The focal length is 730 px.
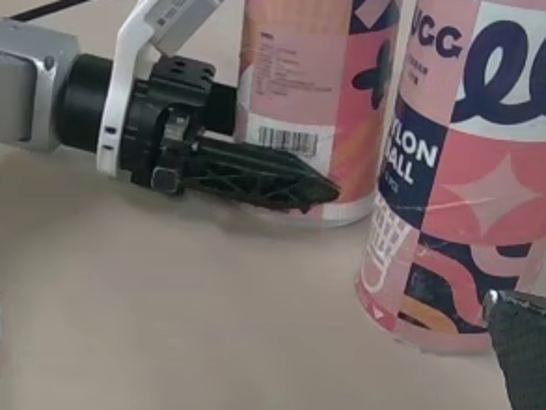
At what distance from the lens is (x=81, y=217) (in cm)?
32.5

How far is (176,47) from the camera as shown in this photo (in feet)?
1.12

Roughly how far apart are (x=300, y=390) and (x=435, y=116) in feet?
0.33

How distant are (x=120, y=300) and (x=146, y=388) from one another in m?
0.05

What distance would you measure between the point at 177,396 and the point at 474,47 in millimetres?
146

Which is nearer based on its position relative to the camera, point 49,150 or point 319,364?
point 319,364

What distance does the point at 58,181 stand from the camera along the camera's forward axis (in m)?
0.35

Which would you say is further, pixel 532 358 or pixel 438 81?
pixel 438 81

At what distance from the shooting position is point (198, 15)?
0.33 meters

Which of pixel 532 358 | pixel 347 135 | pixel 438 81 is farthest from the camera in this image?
pixel 347 135

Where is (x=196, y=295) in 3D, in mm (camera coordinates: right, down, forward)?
(-31, 36, 287)

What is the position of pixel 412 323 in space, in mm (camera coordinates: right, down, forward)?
(51, 44, 280)

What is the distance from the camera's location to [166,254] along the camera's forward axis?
1.013ft

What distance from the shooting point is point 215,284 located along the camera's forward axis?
0.29 m

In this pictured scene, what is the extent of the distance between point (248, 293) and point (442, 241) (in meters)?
0.08

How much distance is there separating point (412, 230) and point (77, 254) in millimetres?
136

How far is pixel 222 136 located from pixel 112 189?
6.0cm

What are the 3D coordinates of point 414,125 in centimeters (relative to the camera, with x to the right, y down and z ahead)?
(4.7, -2.7, 25.9)

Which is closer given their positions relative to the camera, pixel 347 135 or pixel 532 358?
pixel 532 358

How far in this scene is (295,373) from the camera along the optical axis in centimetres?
25.6

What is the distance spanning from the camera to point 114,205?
336mm

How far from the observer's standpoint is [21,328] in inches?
10.16

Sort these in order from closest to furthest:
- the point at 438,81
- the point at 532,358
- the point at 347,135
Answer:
the point at 532,358, the point at 438,81, the point at 347,135
